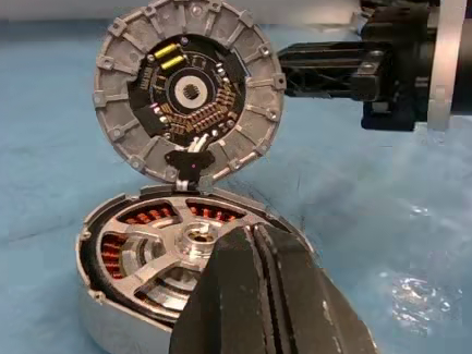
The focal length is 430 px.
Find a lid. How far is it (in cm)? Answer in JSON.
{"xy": [190, 81], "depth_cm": 20.2}
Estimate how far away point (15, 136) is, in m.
0.298
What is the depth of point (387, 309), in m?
0.213
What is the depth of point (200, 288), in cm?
7.7
